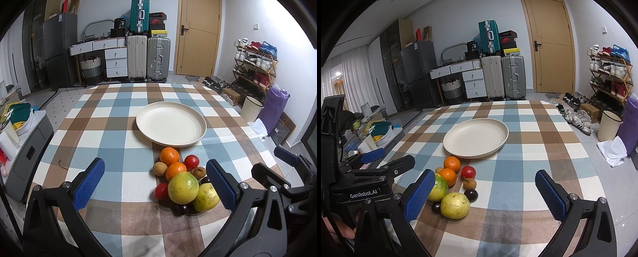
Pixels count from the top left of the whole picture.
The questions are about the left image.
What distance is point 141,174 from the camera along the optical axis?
0.858 feet

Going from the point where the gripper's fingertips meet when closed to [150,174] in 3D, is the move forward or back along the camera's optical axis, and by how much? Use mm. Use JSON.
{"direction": "forward", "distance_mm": 134}

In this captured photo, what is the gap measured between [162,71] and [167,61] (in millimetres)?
222

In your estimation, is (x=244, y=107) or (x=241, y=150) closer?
(x=241, y=150)

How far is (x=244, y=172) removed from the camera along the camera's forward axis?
257 mm

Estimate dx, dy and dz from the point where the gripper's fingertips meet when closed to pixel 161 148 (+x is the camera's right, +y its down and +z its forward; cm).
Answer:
(1.7, 3.3, 19.8)

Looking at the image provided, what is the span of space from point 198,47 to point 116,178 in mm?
3271

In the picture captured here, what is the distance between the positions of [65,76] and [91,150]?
7.082 ft

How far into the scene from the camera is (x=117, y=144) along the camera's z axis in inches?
13.04

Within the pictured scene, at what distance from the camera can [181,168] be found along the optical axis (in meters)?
0.234

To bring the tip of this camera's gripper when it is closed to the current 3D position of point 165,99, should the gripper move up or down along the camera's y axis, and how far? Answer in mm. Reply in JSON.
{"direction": "up", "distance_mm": 151}

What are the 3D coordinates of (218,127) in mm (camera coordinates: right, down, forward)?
(236, 14, 416)

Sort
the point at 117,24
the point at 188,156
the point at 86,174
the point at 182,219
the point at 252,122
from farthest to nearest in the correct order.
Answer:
the point at 117,24 → the point at 252,122 → the point at 188,156 → the point at 182,219 → the point at 86,174

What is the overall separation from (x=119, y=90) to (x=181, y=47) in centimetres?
263.7

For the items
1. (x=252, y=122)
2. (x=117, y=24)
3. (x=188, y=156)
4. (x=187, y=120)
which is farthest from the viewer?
(x=117, y=24)

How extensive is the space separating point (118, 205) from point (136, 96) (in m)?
0.477

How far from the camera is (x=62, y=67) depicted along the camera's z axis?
1.506 metres

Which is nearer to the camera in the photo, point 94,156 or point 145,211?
point 145,211

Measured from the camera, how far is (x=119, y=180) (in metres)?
0.245

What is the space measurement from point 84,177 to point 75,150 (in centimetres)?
29.2

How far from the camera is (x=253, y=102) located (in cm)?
111.1

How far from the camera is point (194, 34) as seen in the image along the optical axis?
2.282 meters

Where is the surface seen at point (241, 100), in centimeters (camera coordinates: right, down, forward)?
(137.2, -38.2, 155.8)

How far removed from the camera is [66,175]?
0.228 metres

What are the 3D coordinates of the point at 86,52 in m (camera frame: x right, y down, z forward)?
(-1.201, -1.250, 1.610)

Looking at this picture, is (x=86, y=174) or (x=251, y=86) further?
(x=251, y=86)

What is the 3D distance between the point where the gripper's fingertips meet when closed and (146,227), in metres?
0.164
